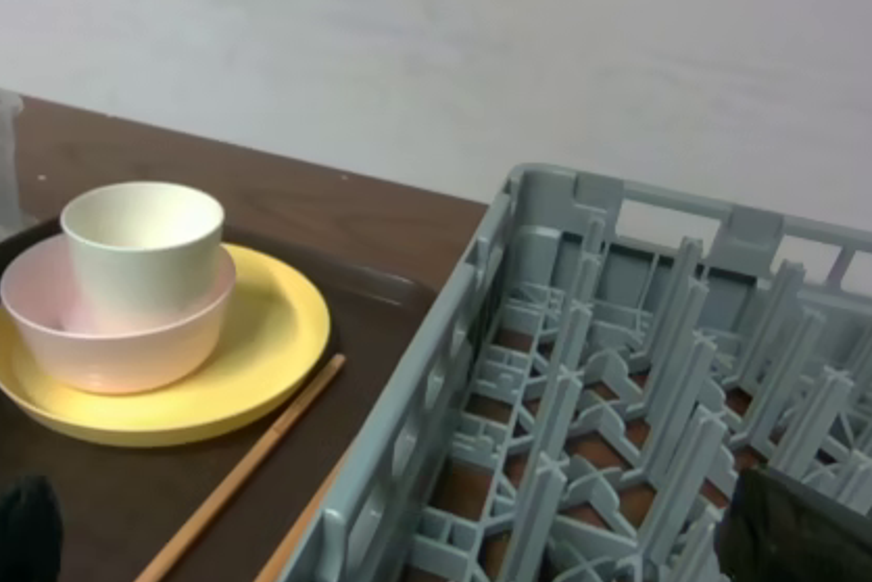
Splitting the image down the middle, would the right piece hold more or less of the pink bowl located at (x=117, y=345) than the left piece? less
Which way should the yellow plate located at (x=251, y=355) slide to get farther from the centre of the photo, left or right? left
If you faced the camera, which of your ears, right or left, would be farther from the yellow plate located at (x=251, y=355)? left
